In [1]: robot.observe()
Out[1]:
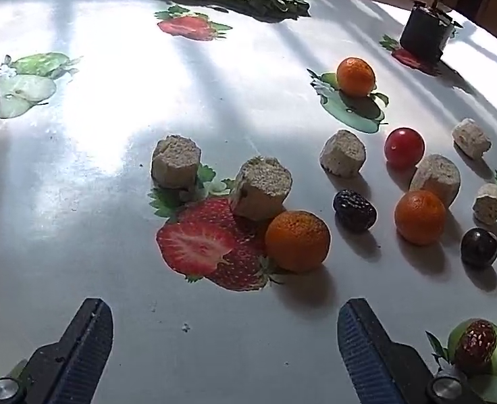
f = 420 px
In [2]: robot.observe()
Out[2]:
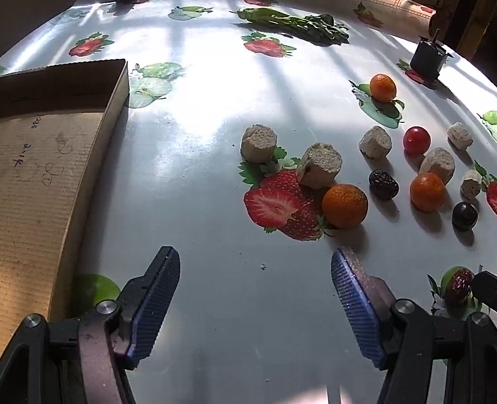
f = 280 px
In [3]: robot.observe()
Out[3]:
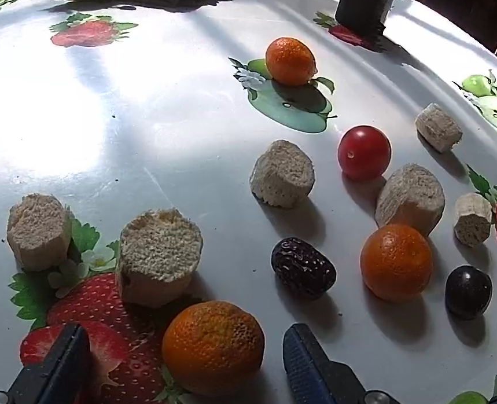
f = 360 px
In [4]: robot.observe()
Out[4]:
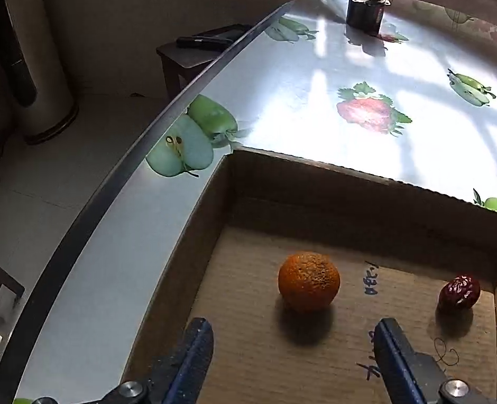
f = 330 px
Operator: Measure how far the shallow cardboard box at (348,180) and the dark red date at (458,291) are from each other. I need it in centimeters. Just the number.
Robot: 9.4
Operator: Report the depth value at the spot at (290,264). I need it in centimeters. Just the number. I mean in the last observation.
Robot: 16.1
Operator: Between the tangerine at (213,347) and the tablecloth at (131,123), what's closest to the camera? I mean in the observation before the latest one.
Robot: tangerine
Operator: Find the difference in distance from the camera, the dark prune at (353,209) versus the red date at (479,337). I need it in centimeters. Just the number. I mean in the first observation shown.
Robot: 4.8
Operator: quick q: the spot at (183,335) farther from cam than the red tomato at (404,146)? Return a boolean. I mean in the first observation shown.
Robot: false
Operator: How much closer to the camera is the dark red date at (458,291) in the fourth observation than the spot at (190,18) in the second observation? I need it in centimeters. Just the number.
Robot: 23.4
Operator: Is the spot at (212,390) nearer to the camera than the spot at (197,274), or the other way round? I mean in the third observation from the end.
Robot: spot at (212,390)
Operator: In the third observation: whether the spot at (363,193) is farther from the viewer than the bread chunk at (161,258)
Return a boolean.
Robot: true
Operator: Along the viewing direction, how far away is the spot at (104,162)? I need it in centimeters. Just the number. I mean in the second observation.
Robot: 19.9
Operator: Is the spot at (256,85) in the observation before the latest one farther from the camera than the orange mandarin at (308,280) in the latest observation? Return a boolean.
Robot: true
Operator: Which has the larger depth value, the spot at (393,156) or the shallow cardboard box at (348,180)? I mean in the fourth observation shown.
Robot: spot at (393,156)
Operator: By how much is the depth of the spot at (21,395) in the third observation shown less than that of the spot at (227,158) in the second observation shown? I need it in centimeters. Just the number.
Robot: 15.0
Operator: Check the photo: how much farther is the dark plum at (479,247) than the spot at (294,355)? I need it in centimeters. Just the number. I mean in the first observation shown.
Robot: 5.1
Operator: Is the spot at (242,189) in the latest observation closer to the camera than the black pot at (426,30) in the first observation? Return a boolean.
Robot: true
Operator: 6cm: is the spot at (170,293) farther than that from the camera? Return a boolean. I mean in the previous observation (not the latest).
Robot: true
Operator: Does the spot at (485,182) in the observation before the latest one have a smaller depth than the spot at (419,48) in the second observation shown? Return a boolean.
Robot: true
